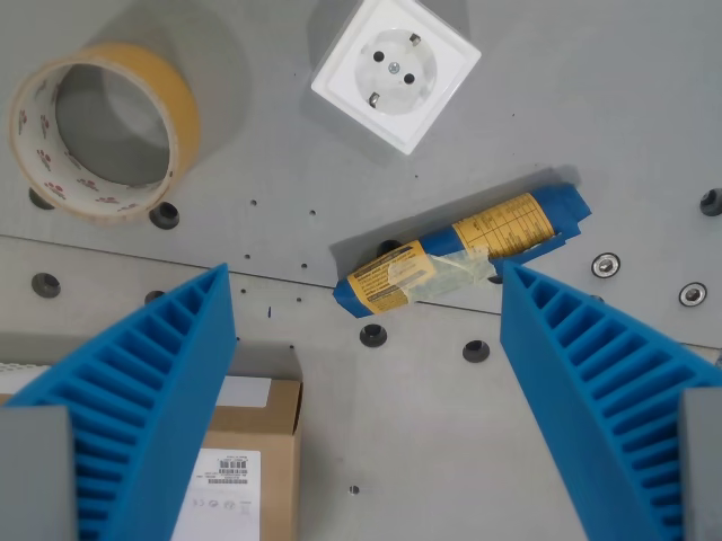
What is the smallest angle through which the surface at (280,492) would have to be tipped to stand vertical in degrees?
89°

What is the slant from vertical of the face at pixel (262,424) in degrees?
3°

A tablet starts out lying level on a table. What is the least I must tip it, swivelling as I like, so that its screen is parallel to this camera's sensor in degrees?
25°

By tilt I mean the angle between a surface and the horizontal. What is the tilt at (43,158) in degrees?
88°

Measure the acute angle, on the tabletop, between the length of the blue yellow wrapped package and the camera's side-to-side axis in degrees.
23°

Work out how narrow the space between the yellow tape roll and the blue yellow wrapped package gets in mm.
107 mm

